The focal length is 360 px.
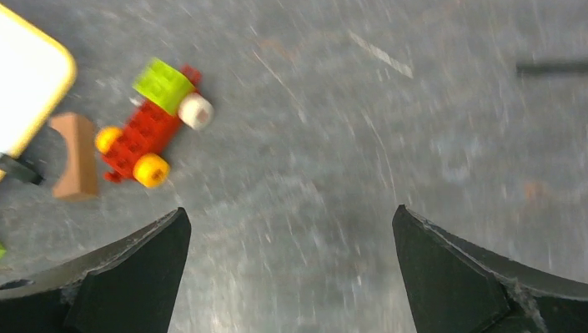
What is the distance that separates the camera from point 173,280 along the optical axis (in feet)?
0.421

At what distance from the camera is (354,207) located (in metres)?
0.291

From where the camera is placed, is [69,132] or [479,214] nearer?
[479,214]

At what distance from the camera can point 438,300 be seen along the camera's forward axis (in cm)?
10.2

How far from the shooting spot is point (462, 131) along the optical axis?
0.965 feet

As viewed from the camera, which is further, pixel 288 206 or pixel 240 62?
pixel 240 62

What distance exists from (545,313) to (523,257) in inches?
9.72

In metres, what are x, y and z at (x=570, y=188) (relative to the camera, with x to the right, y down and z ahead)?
(0.212, 0.017, 0.272)

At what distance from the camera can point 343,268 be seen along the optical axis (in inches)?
11.03

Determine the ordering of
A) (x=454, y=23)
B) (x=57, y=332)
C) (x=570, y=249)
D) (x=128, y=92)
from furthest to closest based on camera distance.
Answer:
1. (x=128, y=92)
2. (x=454, y=23)
3. (x=570, y=249)
4. (x=57, y=332)

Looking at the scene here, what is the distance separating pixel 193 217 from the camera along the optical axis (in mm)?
307

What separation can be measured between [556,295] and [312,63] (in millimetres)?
292

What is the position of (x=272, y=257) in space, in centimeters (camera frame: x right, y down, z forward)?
(-1.7, 7.4, 29.0)

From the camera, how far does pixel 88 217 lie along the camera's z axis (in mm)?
320

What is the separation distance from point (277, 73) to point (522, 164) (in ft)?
0.713

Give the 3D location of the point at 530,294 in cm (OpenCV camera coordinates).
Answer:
(4.3, 2.3, 6.4)

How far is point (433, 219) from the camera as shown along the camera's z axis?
0.280 m

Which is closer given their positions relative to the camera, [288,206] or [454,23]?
[288,206]

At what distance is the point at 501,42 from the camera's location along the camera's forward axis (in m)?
0.309

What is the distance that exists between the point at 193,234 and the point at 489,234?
0.236 metres

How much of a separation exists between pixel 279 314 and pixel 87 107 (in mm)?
266

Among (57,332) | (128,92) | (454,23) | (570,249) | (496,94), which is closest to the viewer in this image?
(57,332)

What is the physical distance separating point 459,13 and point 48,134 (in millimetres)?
398
